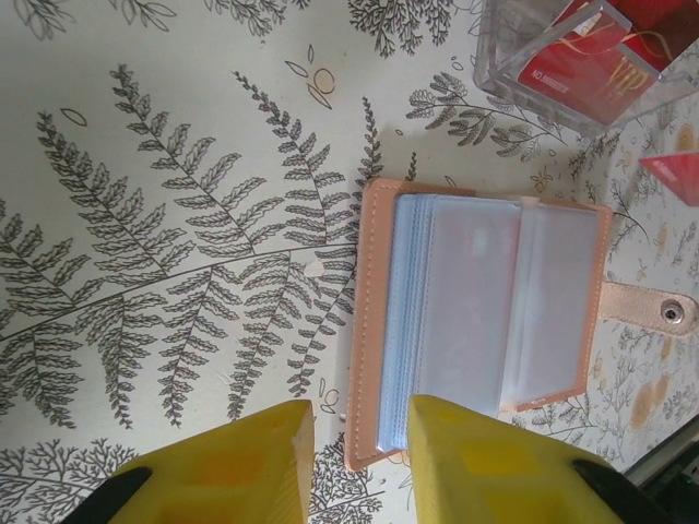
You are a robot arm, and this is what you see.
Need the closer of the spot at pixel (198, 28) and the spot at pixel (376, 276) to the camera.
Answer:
The spot at pixel (198, 28)
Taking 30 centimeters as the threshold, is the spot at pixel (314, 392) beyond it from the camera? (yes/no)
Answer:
No
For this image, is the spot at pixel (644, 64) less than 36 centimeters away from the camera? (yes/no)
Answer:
Yes
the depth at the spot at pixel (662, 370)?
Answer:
36.1 centimeters
